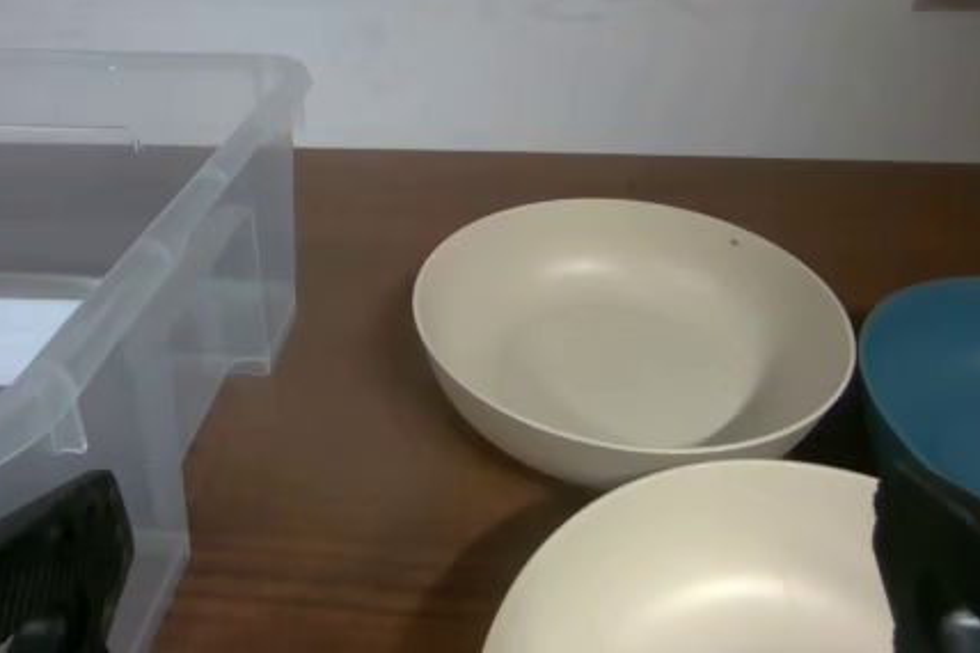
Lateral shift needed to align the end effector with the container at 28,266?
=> left by 271 mm
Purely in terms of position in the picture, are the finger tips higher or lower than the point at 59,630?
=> higher
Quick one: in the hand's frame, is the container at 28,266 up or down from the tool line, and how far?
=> down by 126 mm
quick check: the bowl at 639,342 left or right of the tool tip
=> right
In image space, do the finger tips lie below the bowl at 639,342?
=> yes
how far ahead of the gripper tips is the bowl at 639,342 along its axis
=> about 269 mm
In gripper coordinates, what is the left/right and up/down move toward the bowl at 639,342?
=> right by 82 mm, down by 146 mm
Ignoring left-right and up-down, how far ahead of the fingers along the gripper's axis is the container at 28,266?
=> about 316 mm
